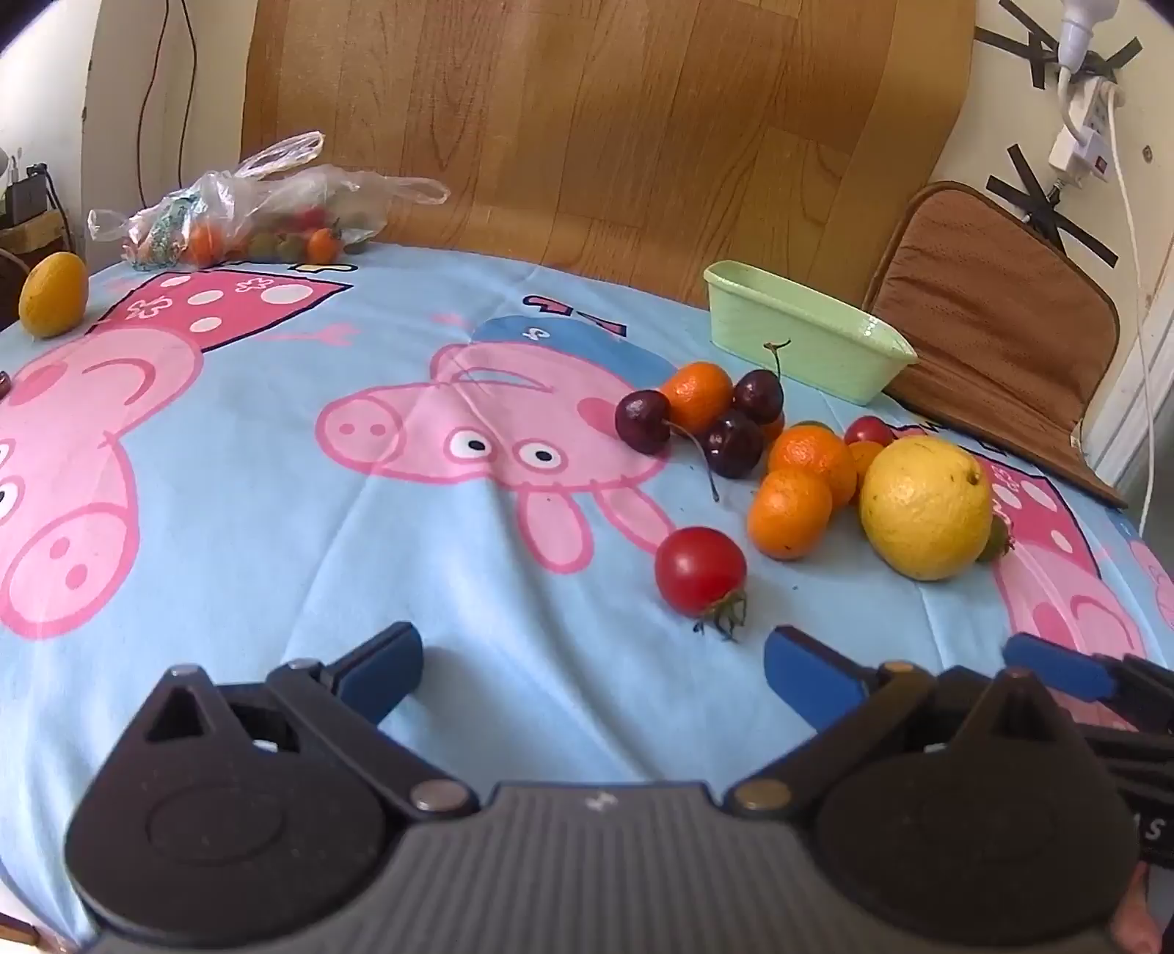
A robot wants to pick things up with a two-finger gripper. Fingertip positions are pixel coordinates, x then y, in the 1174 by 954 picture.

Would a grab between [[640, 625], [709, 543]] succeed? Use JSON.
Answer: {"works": true}

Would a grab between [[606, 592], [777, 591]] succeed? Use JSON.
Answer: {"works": true}

